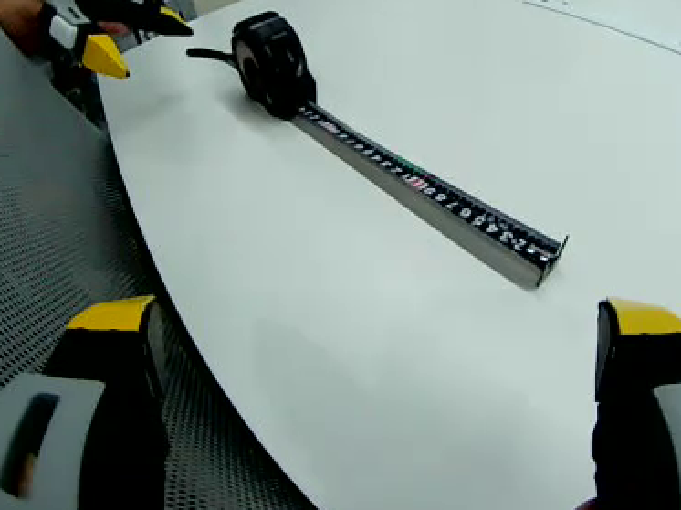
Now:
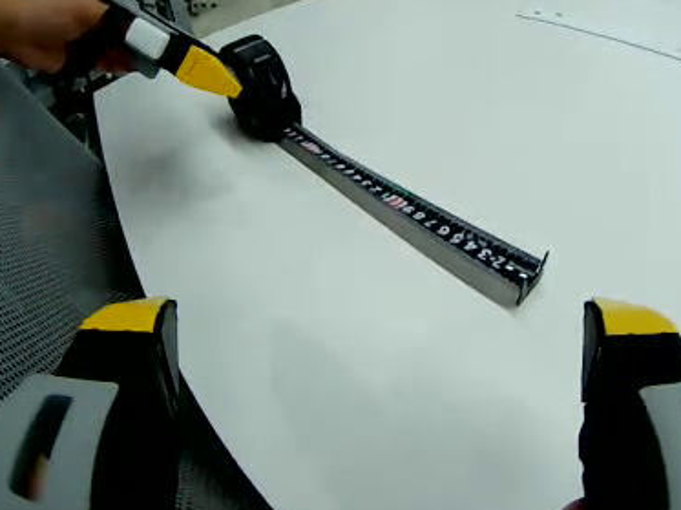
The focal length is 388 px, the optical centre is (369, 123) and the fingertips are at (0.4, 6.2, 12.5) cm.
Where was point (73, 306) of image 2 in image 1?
[83, 290]
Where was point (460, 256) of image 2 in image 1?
[482, 238]
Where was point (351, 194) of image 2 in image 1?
[370, 174]
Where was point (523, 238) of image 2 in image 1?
[540, 222]
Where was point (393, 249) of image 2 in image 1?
[412, 229]
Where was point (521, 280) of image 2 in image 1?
[541, 262]
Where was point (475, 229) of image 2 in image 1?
[496, 212]
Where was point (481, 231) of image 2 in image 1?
[502, 214]
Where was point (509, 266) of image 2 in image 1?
[530, 249]
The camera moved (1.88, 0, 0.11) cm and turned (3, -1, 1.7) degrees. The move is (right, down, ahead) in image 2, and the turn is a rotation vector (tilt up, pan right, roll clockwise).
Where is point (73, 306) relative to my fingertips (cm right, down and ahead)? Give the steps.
Match in image 1: (83, 290)
Lens distortion: too large to triangulate
Estimated depth ≈ 16.8 cm
Right of the camera ≈ -18.4 cm
Down from the camera ≈ 11.4 cm
From the fingertips = (right, down, depth) - fingertips = (-18.4, 11.4, 16.8) - (0.4, 6.2, 12.5) = (-18.8, 5.2, 4.3) cm
Between the fingers? no
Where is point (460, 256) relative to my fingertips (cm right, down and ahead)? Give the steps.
Match in image 1: (482, 238)
Lens distortion: small
Without the rotation = (482, 238) rotated by (-3, 1, -1.7) degrees = (495, 258)
Parallax in x = 495 - 460 = 35 px
Pixels from centre = 495 - 369 = 126 px
Depth = (focal length · move right - pixels from centre · move ahead) / parallax = (388 · 1.88 - 126 · 0.11) / 35 = (729.44 - 13.86) / 35 = 715.58 / 35 = 20.4 cm
Right of the camera ≈ 5.1 cm
Down from the camera ≈ 7.5 cm
From the fingertips = (right, down, depth) - fingertips = (5.1, 7.5, 20.4) - (0.4, 6.2, 12.5) = (4.7, 1.3, 7.9) cm
Between the fingers? no
